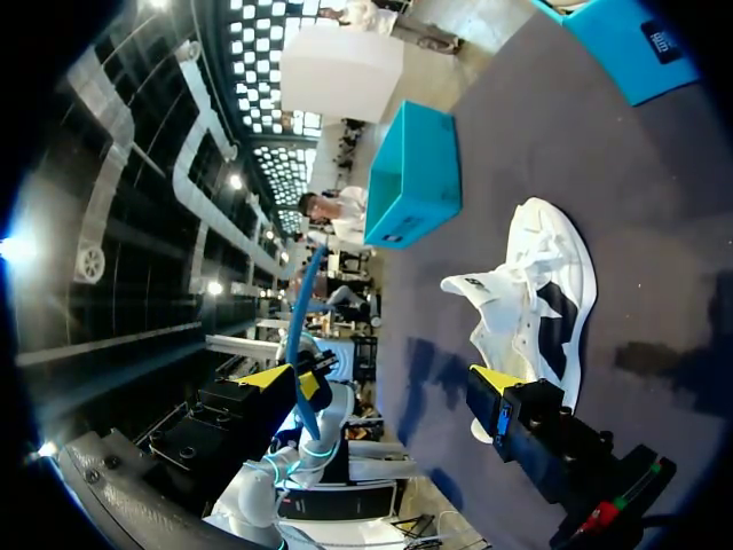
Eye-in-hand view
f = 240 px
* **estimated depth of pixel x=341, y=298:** 358.9 cm
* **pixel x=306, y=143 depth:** 604.7 cm
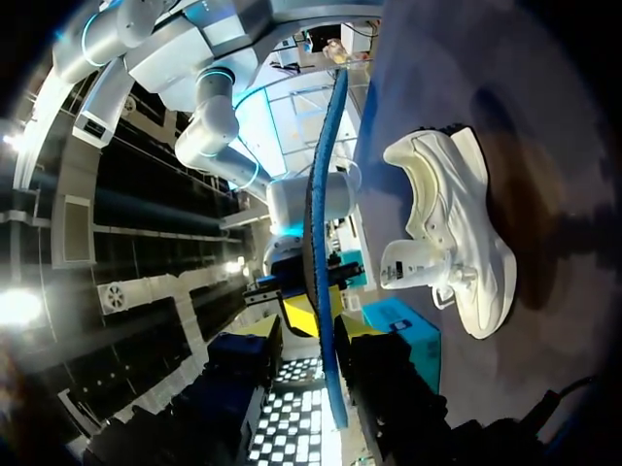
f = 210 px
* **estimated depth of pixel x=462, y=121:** 18.4 cm
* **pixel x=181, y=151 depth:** 42.6 cm
